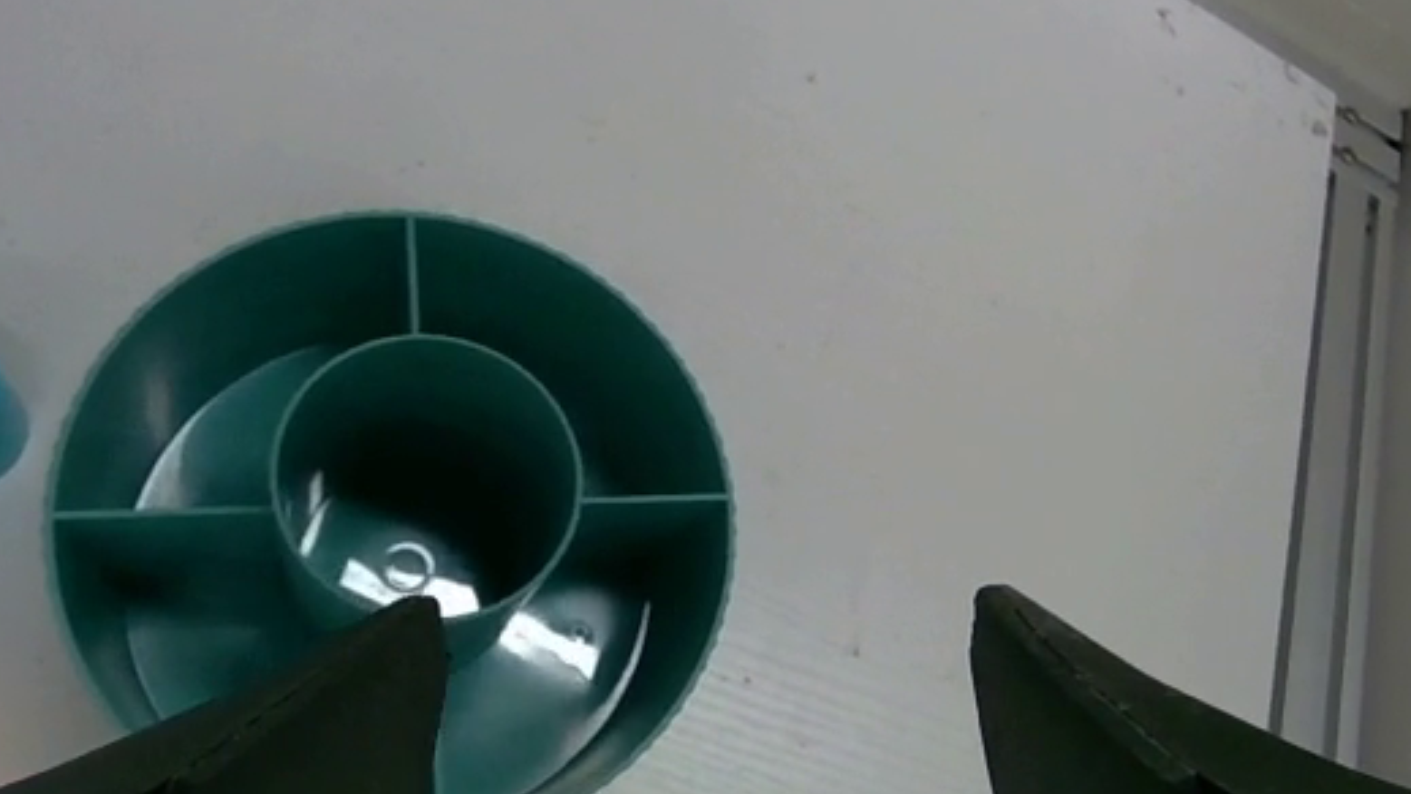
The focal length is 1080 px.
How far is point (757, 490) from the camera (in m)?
0.375
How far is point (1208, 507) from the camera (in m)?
0.446
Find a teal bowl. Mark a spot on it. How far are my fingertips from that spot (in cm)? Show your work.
Where the fingertips would meet: pixel (707, 614), depth ≈ 14.9 cm
Teal bowl: pixel (368, 411), depth ≈ 25.3 cm
Forward = object depth - fingertip depth = 25.3 - 14.9 = 10.4 cm
Right of the fingertips ≈ -8.4 cm
Down from the fingertips ≈ -3.4 cm
Distance = sqrt(forward^2 + right^2 + down^2) = sqrt(10.4^2 + (-8.4)^2 + (-3.4)^2) = 13.8 cm
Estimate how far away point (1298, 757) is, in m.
0.086
